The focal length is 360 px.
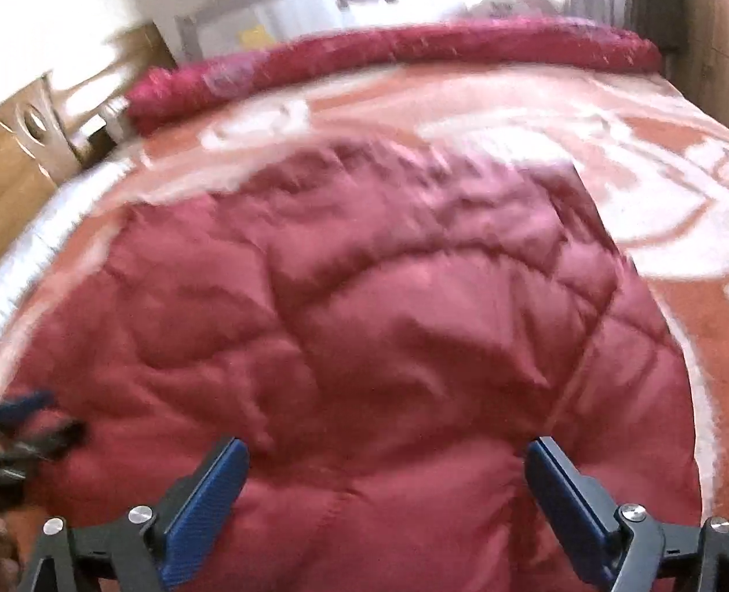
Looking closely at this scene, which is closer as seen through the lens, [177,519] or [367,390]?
[177,519]

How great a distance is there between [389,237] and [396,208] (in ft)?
0.06

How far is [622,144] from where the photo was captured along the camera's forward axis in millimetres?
384

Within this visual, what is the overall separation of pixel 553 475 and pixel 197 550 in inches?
3.78

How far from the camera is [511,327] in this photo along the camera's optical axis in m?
0.12

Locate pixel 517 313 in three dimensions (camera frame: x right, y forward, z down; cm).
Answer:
(5.9, 12.9, 0.6)

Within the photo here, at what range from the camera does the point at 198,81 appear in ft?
3.10

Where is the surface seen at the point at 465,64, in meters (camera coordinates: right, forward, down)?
(0.248, 0.763, -0.616)

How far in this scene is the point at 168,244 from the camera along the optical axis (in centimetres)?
20.7

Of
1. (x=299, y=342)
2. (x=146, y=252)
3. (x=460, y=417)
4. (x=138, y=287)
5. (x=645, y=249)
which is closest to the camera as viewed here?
(x=460, y=417)

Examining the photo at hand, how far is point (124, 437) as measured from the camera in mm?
114

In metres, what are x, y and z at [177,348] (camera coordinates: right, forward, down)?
(-0.082, 0.139, 0.021)

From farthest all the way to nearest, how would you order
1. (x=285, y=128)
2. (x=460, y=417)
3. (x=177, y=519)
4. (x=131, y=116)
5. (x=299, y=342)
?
(x=131, y=116) → (x=285, y=128) → (x=299, y=342) → (x=460, y=417) → (x=177, y=519)

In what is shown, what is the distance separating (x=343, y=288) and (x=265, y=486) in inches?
3.18

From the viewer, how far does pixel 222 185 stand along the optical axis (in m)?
0.50

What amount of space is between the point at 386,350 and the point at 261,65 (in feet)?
3.72

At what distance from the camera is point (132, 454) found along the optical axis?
109mm

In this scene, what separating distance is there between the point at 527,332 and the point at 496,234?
0.179 feet

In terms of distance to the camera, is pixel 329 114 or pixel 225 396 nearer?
pixel 225 396

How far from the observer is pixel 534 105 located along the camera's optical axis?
50.1cm

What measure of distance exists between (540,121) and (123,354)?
1.889ft

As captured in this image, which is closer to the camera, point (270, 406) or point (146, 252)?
point (270, 406)

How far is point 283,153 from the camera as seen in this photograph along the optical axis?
20.72 inches
